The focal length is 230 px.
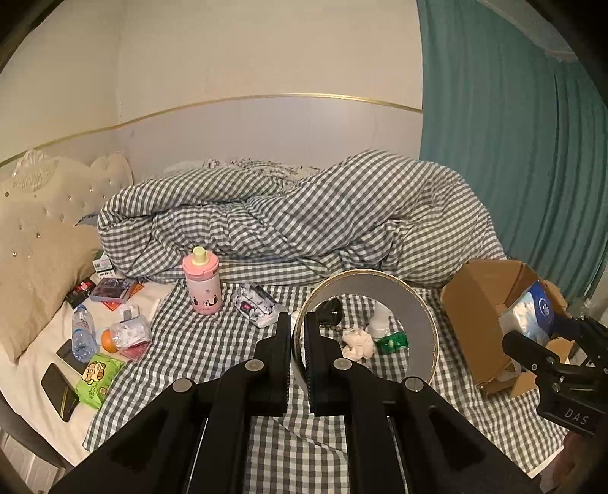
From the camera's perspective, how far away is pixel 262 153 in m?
1.269

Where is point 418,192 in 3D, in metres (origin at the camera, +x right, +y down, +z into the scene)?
(0.322, -0.177, 0.532)

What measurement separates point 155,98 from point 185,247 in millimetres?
1285

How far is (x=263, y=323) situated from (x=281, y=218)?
24.2 centimetres

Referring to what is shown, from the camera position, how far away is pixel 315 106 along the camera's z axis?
1108mm

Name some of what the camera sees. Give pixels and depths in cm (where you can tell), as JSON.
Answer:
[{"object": "pink bottle", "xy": [201, 281], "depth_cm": 47.9}, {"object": "tissue pack", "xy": [529, 315]}, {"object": "green packet", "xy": [97, 380]}, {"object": "water bottle", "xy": [82, 334]}, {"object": "wide tape roll", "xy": [417, 304], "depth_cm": 12.5}, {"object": "dark phone", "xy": [59, 388]}]

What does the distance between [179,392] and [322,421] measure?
0.338 metres

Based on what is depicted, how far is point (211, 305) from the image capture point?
1.731ft

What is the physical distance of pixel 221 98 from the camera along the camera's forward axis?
1095mm

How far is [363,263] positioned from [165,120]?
147.7cm

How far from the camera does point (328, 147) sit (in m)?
1.230

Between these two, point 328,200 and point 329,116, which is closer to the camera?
point 328,200

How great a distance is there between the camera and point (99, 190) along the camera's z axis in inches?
40.21

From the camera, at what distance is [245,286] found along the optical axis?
1.766 ft

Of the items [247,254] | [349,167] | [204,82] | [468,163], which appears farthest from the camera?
[468,163]

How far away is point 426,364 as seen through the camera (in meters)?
0.109

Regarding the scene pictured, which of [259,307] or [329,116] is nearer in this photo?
[259,307]

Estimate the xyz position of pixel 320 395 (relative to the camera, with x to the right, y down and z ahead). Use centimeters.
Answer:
(0.8, 4.3, 6.6)
